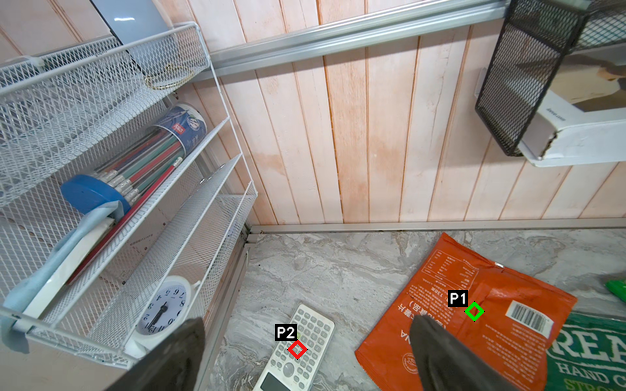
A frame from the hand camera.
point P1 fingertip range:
15.1 inches
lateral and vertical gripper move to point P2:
left by 0.6 inches / down by 11.1 inches
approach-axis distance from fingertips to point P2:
6.2 inches
